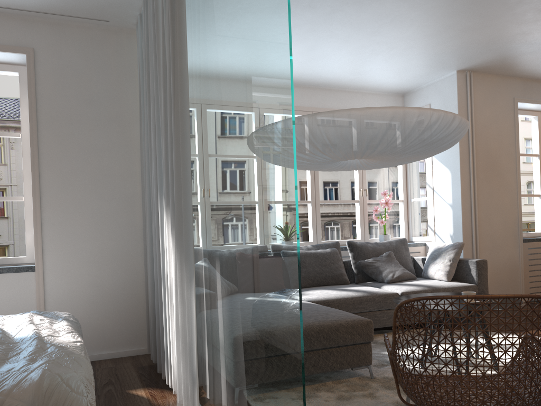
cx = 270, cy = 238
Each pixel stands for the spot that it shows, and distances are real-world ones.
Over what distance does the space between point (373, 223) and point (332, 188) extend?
6314 millimetres

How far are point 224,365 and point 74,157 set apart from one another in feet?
8.12

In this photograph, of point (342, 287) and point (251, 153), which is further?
point (342, 287)

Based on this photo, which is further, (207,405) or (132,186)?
(132,186)

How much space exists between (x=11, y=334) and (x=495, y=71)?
5.55 meters

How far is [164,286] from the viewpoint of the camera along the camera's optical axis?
2987mm

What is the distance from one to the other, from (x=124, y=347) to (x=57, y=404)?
2.51 metres

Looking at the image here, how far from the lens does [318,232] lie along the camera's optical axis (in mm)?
5742

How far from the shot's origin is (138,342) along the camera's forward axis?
13.2 ft

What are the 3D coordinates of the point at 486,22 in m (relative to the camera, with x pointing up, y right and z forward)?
(1.91, 1.92, 4.14)

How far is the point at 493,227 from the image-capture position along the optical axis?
5.56m

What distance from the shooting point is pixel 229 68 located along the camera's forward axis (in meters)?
1.97

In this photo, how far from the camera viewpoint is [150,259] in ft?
11.5

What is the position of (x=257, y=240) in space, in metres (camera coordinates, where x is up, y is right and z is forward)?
(-0.01, -0.05, 1.74)

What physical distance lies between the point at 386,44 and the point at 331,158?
2.22 metres

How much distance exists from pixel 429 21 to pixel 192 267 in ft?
10.5

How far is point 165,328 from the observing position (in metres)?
2.99

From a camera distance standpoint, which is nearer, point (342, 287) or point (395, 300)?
point (395, 300)

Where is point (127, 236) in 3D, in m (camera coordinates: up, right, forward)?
(0.02, -1.22, 3.99)

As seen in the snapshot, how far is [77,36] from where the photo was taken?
3850mm

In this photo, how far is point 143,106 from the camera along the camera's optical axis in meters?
3.72

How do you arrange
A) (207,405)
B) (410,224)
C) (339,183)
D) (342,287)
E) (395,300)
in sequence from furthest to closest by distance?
1. (339,183)
2. (410,224)
3. (342,287)
4. (395,300)
5. (207,405)

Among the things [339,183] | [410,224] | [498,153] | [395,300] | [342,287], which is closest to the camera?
[395,300]
